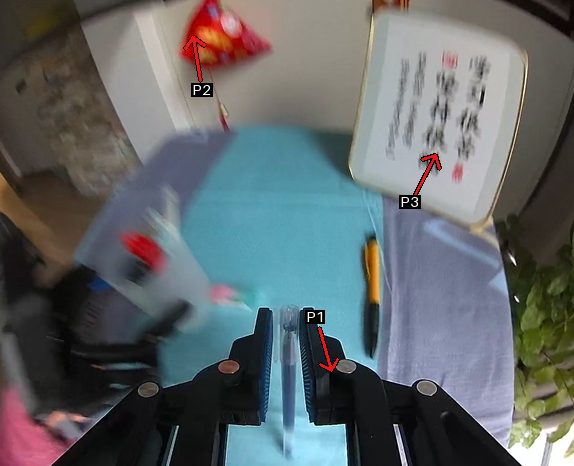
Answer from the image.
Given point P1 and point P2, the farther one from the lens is point P2.
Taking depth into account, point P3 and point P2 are 0.468 m apart.
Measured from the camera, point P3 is 0.263 m away.
